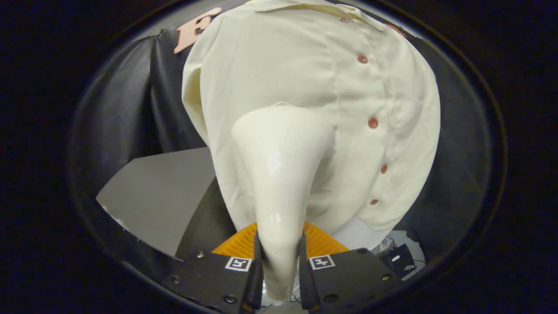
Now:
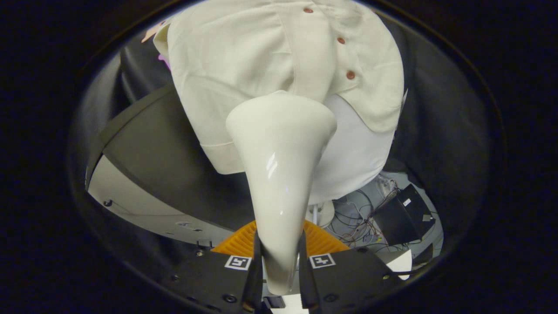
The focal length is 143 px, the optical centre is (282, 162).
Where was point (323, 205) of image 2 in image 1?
hidden
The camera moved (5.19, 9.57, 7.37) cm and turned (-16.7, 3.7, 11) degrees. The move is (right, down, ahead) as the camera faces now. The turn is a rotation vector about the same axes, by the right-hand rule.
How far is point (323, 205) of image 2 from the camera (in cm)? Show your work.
Match in image 1: hidden, so can't triangulate
Estimated depth: about 72.9 cm
